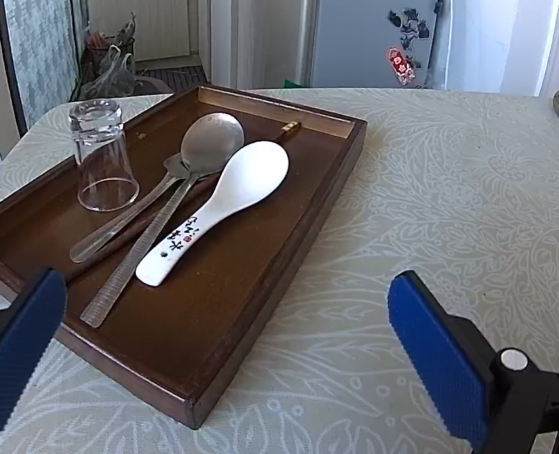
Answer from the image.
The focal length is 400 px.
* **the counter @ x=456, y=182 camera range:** 324 mm.
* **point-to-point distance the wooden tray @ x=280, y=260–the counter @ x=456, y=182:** 200 mm.
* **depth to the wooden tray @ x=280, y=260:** 205 mm.
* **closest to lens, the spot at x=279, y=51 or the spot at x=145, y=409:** The spot at x=145, y=409.
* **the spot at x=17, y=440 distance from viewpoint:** 134 mm.
